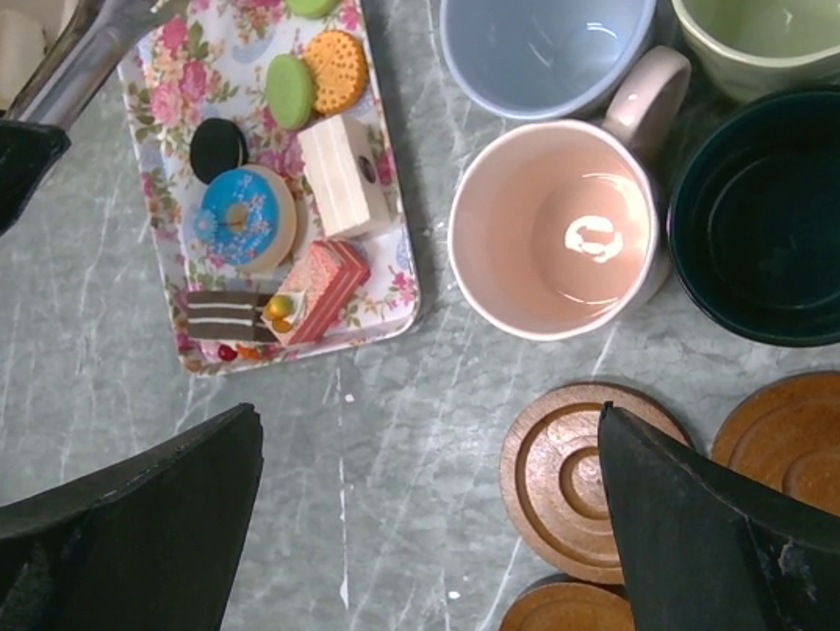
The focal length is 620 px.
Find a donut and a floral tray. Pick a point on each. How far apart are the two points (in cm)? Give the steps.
Donut: pixel (246, 218), depth ≈ 38.8 cm
Floral tray: pixel (197, 69), depth ≈ 43.6 cm
Gap in the image plane ≈ 12.7 cm
Depth gap = 43.6 − 38.8 = 4.8 cm
Total distance = √(gap in the image plane² + depth gap²) = √(12.7² + 4.8²) = 13.6 cm
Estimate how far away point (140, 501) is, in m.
0.091
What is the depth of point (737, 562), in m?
0.076
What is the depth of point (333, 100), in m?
0.373
